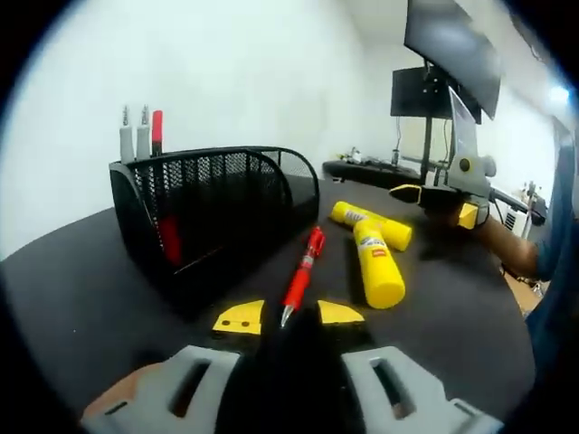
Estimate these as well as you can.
Identify whichever of point column 368, row 322 and point column 228, row 111 lies farther from the camera.
Answer: Point column 228, row 111
How far off is point column 175, row 330 from whoever took this picture? Answer in centimetres.
Answer: 9cm
Of point column 290, row 101 and point column 450, row 179, which lies nearer to the camera?
Answer: Point column 450, row 179
Does point column 427, row 266 appear deeper in the image than point column 215, row 311?
Answer: Yes
